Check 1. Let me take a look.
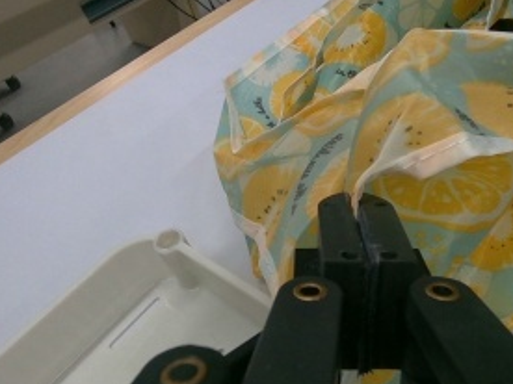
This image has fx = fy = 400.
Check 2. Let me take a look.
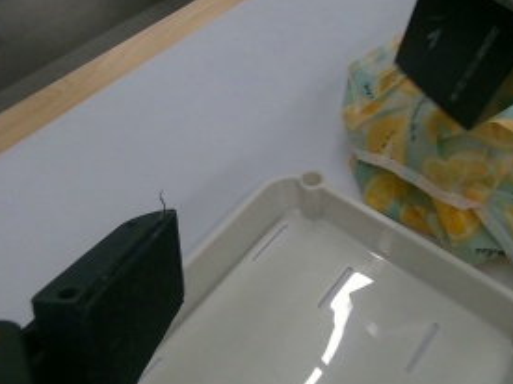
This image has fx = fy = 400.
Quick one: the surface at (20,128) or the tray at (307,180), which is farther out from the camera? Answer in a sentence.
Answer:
The more distant is the surface at (20,128).
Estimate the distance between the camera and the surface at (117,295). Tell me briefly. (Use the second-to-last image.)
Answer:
Somewhere near 23 centimetres.
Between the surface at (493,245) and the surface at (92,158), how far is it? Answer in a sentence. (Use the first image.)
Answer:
They're about 32 centimetres apart.
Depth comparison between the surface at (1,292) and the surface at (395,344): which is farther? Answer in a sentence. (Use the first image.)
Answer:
It would be the surface at (1,292).
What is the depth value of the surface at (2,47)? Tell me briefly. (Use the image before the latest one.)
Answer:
Around 127 centimetres.
